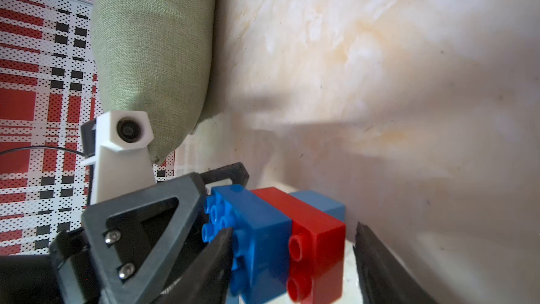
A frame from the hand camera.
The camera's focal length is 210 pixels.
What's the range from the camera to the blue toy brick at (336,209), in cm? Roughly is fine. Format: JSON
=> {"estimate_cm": 12}
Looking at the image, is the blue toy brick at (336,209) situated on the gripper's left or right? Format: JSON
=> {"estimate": "right"}
